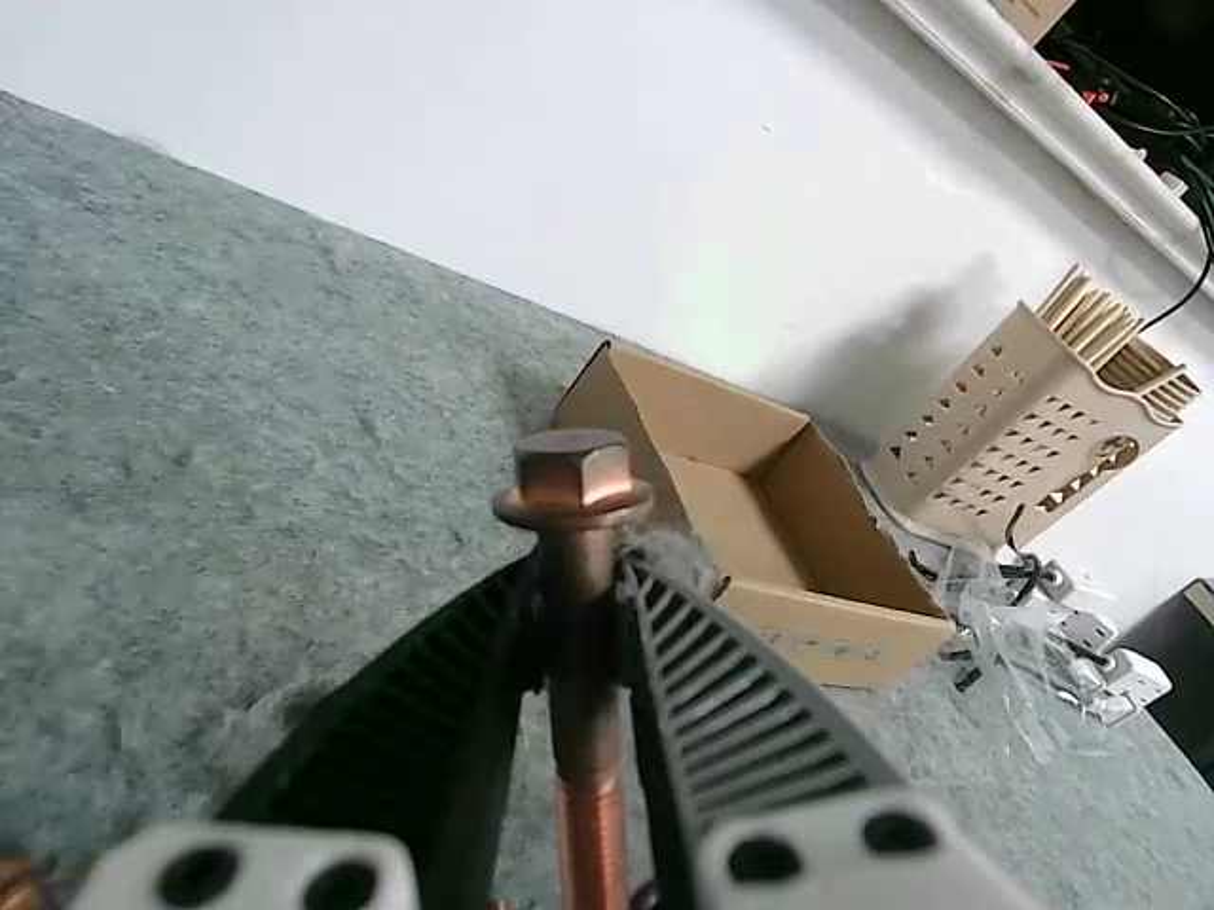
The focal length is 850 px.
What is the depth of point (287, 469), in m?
0.294
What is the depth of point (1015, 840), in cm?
38.0
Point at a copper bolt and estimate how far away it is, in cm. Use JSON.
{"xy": [575, 491], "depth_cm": 11.7}
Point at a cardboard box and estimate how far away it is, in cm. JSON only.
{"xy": [740, 469], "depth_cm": 49.8}
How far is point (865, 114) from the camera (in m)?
0.525
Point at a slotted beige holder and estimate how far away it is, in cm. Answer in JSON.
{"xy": [1027, 427], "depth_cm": 61.6}
